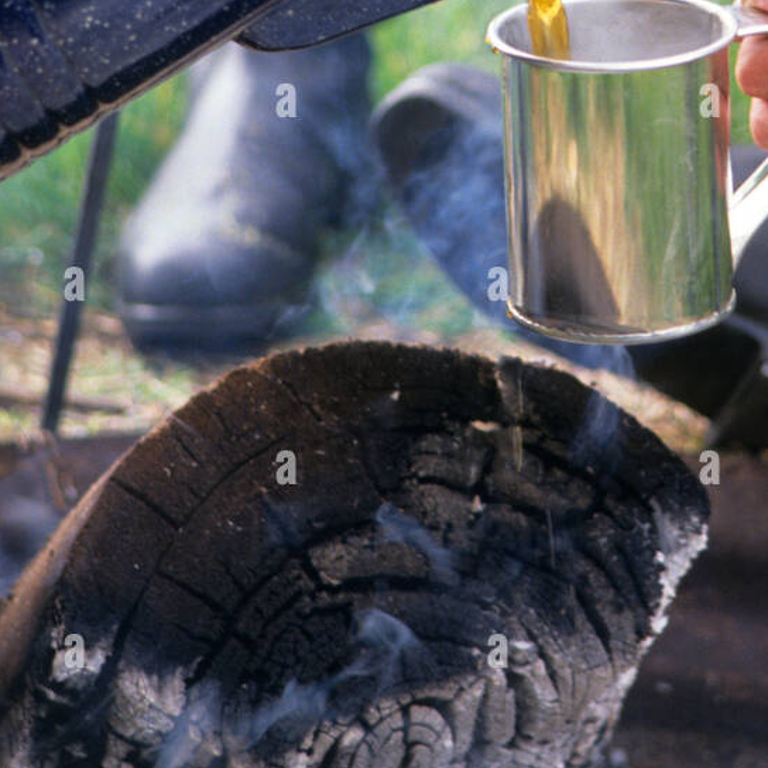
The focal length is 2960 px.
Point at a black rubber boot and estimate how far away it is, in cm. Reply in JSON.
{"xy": [246, 196], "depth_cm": 154.2}
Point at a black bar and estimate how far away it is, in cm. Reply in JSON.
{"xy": [82, 266], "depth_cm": 129.8}
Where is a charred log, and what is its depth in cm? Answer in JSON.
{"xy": [336, 609], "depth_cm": 107.1}
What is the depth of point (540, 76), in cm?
93.2
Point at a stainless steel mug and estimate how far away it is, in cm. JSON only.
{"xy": [628, 167], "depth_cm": 93.5}
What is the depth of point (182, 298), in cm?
151.5
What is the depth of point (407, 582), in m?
1.08
